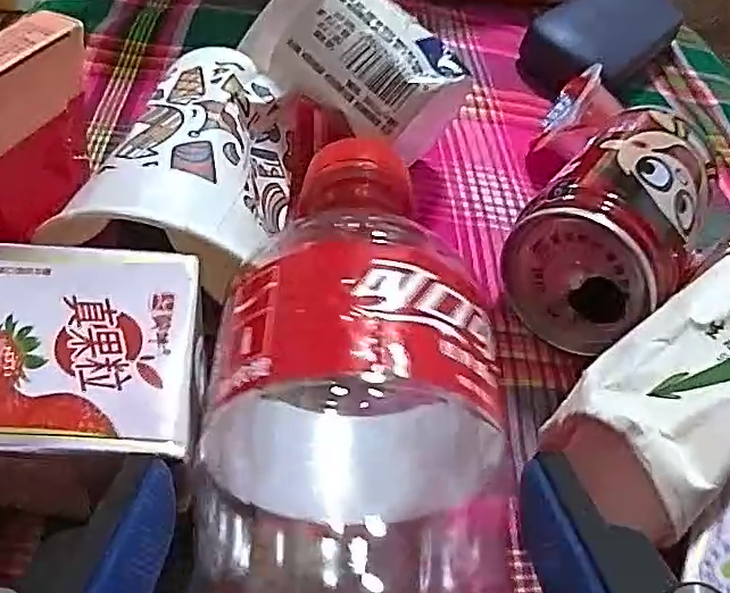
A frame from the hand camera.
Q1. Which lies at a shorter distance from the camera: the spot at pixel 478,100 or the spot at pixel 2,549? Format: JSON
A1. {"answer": "spot at pixel 2,549"}

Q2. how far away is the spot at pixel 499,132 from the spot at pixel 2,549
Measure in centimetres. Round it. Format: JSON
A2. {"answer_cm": 24}

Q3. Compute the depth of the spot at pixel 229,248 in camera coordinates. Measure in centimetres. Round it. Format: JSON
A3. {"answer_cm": 17}

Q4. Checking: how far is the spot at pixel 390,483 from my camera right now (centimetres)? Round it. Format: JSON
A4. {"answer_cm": 11}

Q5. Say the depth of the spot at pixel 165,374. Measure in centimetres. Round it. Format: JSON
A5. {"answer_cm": 13}

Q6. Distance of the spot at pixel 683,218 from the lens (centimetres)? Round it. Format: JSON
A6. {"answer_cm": 19}

